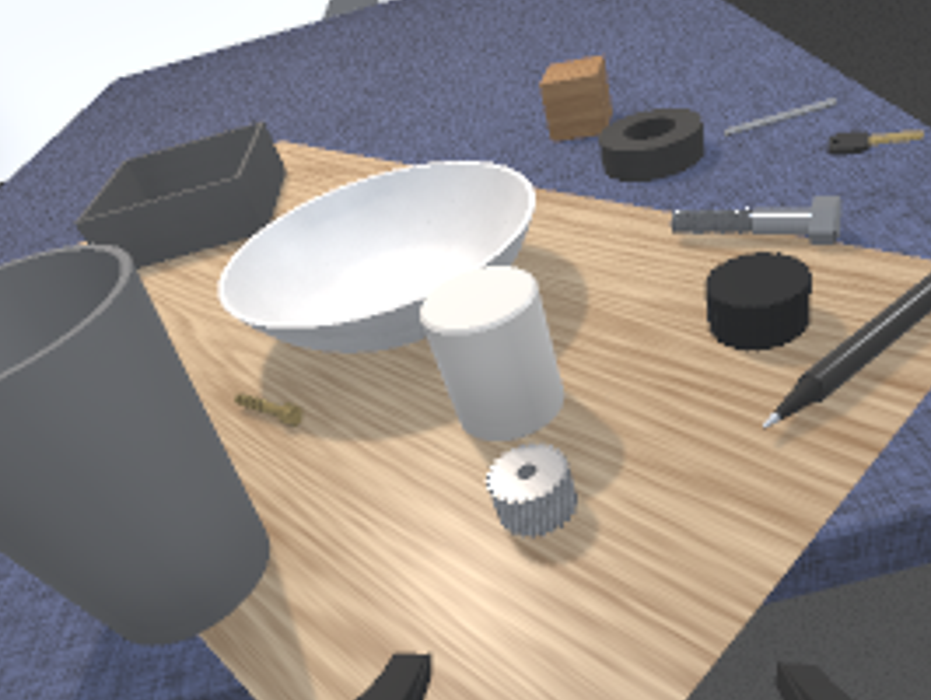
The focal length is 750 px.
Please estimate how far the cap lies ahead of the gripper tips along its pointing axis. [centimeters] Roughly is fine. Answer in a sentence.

The approach-axis offset between the TCP and the cap is 18 centimeters.

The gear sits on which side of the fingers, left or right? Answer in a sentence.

Measured against the claw, the gear lies left.

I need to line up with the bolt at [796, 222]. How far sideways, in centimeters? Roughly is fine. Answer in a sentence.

Measured left/right from the fingertips, the bolt at [796, 222] sits 10 centimeters right.

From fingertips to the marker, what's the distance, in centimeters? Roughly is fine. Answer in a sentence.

Distance from the claw tips to the marker is estimated at 21 centimeters.

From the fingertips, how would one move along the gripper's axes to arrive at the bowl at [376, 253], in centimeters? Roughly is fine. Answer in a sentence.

Measured from the fingertips in the gripper frame, the bowl lies 11 centimeters left, 8 centimeters up and 33 centimeters forward.

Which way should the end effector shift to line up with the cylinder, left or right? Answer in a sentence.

Aligning the TCP with the cylinder requires a shift to the left.

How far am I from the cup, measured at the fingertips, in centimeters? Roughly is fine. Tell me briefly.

Distance from the fingertips to the cup: 16 centimeters.

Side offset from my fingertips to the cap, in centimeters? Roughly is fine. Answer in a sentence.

Relative to the jaws, the side-to-side position of the cap is 7 centimeters right.

